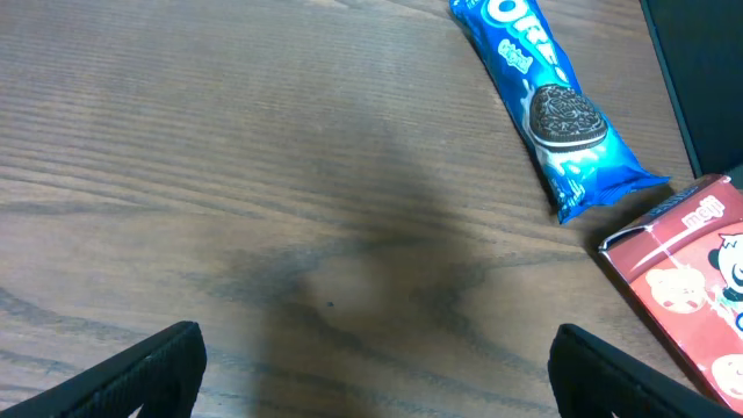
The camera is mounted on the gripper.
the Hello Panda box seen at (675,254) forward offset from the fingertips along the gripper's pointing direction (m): 0.078
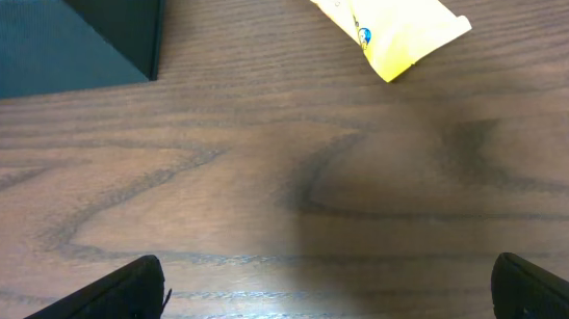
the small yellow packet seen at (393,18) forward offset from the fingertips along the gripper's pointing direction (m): 0.131
